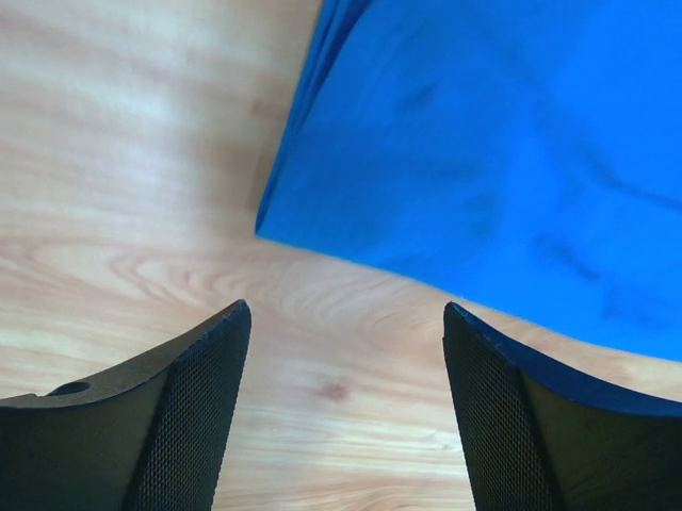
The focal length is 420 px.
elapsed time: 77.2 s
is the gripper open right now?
yes, it's open

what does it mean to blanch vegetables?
boil briefly, then cool in ice water

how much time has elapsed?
77.2 s

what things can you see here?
blue cloth, wooden surface, two gripper fingers

Left or right: which way must the jaws travel to line up with the blue t-shirt at (490, 160)? Answer in JSON.
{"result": "right"}

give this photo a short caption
robot gripper above folded blue fabric

depth from camera for the blue t-shirt at (490, 160)
Use cm. Answer in JSON.
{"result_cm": 19.0}

